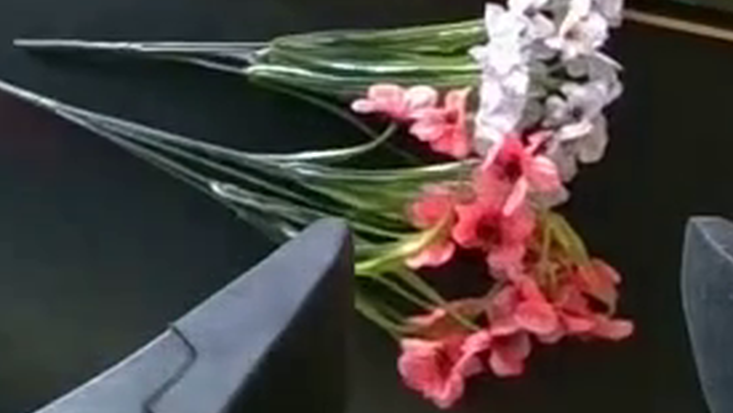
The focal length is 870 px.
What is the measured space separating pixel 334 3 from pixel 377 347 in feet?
0.611

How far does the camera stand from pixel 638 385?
37.8cm

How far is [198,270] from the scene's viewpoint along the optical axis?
1.474 ft

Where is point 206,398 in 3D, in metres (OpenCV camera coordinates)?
(-0.011, 0.013, 0.065)

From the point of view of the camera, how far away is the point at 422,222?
39.3cm

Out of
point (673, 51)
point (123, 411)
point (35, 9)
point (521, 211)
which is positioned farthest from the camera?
point (35, 9)

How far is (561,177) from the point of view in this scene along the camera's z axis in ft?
1.280

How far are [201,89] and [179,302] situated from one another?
0.377ft

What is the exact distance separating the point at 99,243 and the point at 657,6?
0.310 metres

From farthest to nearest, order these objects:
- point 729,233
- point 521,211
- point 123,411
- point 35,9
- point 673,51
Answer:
point 35,9
point 673,51
point 521,211
point 729,233
point 123,411

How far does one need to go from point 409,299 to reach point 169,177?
0.152 meters

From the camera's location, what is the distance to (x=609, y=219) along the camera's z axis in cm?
40.0

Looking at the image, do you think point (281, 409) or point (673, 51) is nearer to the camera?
point (281, 409)

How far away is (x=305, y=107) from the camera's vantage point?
1.500ft

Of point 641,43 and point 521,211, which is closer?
point 521,211

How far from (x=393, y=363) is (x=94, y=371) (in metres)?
0.150

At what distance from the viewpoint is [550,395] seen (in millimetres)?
388

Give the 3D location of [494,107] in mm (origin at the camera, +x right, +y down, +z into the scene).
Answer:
(56, -43, 370)

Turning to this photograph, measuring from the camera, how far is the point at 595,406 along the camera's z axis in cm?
38.2

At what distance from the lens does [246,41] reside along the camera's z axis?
47.9 centimetres

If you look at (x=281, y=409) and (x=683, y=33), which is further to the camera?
(x=683, y=33)

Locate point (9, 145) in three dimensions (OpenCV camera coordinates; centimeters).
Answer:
(-19.6, -3.6, 50.1)

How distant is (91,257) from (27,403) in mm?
75
